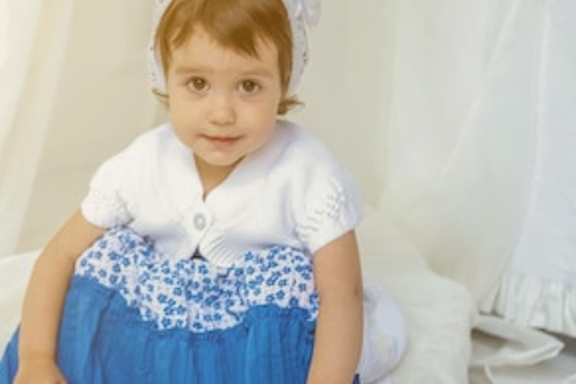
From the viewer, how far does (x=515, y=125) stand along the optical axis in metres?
2.23

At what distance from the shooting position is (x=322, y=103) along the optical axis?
233 cm

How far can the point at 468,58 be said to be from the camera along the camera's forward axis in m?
2.26

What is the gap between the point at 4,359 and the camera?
5.96 ft

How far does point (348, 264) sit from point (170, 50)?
0.29 metres

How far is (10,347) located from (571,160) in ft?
2.60

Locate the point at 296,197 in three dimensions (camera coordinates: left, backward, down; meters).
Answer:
(-0.01, -1.78, 0.01)

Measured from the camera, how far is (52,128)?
7.45 ft

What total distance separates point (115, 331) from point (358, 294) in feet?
0.84

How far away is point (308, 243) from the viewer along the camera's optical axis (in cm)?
177

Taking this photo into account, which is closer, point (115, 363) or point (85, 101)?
point (115, 363)

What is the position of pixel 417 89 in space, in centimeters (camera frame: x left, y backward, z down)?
(-17, -229, -14)

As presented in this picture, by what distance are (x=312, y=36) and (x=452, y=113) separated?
8.7 inches

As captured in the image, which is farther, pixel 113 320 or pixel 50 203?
pixel 50 203

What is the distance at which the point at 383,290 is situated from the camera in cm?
199

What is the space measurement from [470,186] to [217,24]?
25.2 inches

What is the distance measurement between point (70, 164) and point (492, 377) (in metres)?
0.66

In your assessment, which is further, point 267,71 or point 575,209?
point 575,209

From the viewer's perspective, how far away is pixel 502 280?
7.38 feet

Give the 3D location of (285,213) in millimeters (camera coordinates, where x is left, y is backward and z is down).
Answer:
(3, -1791, 23)

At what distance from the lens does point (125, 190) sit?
5.98ft
